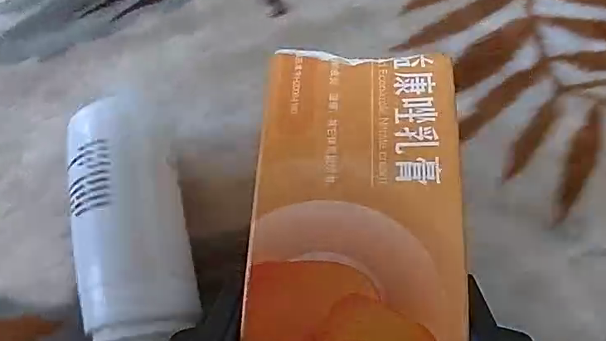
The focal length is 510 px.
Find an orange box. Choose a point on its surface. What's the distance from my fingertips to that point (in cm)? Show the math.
Where the fingertips would meet: at (350, 292), depth ≈ 12.9 cm
Orange box: at (353, 330), depth ≈ 9.4 cm
Ahead = object depth - fingertip depth = 9.4 - 12.9 = -3.5 cm
Right of the fingertips ≈ 0.0 cm
Down from the fingertips ≈ -0.2 cm
Total distance = √(ahead² + right² + down²) = √((-3.5)² + 0.0² + (-0.2)²) = 3.5 cm
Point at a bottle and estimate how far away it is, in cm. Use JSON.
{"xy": [128, 217], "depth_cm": 11.2}
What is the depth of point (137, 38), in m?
0.168
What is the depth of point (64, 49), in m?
0.167
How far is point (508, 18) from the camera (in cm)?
16.6
